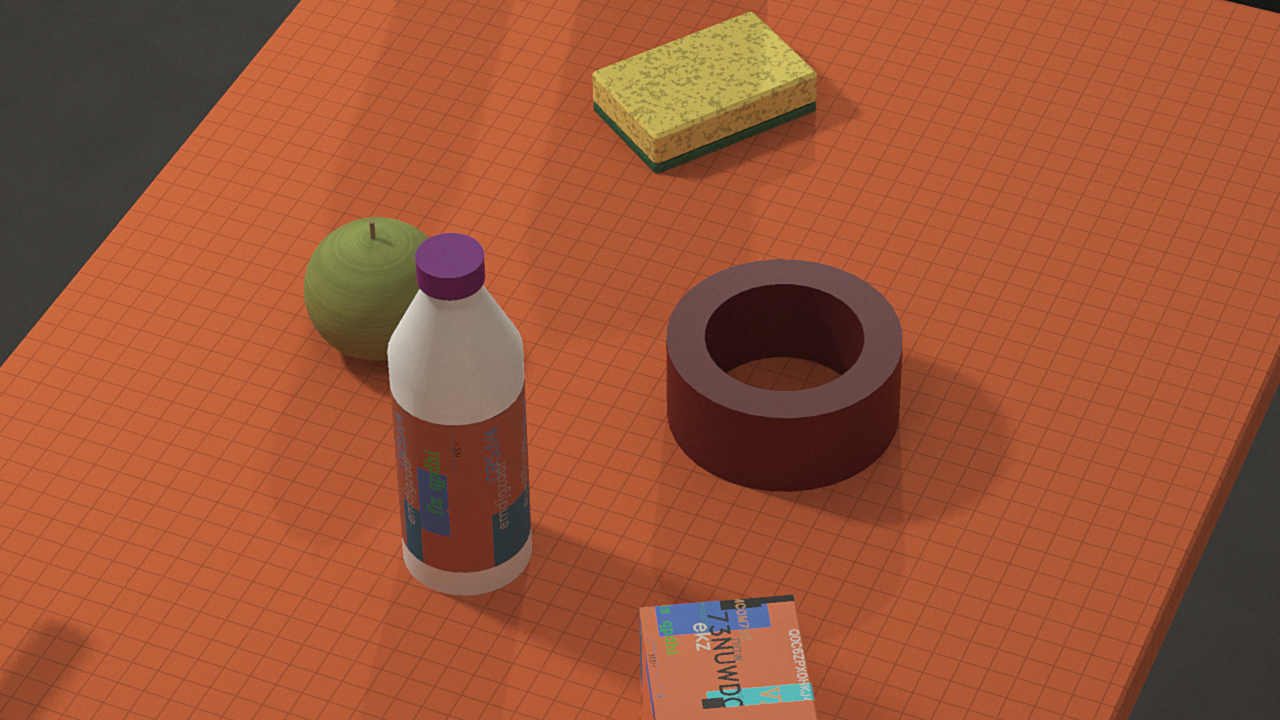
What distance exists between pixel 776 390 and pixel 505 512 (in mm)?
187

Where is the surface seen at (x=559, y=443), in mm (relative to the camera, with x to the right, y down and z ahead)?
(-39, 40, 1797)

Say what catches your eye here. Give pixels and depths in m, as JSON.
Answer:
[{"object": "bottle", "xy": [460, 426], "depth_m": 1.651}, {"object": "sponge", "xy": [704, 92], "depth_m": 1.952}]

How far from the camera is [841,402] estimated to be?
1.745 m

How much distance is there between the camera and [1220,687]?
2.738m

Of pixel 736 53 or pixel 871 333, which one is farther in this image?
pixel 736 53

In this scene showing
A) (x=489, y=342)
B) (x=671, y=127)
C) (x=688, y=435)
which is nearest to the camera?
(x=489, y=342)

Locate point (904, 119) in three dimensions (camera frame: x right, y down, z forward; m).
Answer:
(0.139, -0.127, 1.975)

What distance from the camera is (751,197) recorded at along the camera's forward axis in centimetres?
193.0

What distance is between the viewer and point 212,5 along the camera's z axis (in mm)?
3360

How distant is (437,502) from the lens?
5.527 feet

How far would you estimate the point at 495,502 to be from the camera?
1.689 metres

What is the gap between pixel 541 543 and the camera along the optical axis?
5.732 ft

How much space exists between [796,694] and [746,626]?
41mm

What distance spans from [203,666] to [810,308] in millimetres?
346

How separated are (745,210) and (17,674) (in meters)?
0.462

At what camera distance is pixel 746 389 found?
1.753 meters

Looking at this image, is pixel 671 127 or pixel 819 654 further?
pixel 671 127
